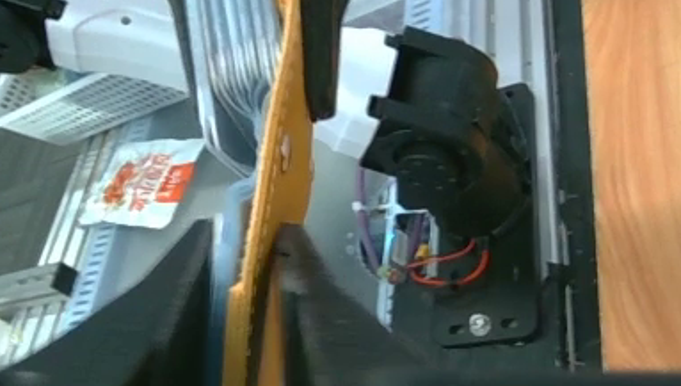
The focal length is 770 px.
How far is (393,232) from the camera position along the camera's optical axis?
0.581 metres

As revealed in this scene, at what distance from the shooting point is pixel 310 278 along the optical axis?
111mm

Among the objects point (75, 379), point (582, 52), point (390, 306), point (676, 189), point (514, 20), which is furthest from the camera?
point (514, 20)

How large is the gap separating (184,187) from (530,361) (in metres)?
0.401

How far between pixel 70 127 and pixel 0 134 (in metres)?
2.694

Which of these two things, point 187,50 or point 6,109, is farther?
point 6,109

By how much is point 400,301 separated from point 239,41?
1.351ft

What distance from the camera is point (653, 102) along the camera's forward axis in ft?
1.694

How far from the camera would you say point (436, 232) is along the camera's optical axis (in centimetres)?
54.9

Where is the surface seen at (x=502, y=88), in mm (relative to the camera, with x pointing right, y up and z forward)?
(124, 82, 598)

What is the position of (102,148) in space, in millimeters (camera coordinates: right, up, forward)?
(-287, 54, 900)

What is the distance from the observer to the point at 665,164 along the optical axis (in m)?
0.490

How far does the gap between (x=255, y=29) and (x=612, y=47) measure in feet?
1.517

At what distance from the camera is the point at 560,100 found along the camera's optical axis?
1.872 ft

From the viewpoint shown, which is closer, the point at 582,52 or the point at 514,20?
the point at 582,52

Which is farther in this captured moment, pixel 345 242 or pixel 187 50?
pixel 345 242

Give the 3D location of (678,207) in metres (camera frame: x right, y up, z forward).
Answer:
(0.199, -0.008, 0.470)

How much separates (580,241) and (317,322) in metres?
0.441

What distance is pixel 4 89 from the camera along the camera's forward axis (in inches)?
36.95

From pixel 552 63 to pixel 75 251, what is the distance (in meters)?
0.530

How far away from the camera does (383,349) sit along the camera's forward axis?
0.284 ft

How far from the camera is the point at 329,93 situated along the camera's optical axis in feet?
0.550

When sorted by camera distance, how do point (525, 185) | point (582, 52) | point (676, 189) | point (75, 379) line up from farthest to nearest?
point (582, 52) → point (525, 185) → point (676, 189) → point (75, 379)
